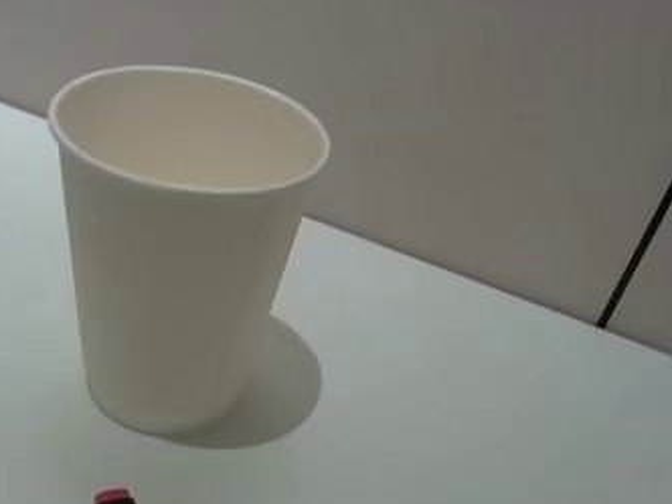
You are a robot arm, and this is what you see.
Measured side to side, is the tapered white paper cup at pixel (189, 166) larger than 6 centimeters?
Yes.

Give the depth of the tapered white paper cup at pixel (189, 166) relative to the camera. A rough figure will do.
It's about 12 inches away.

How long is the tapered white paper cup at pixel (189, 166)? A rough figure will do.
Estimated 5 inches.

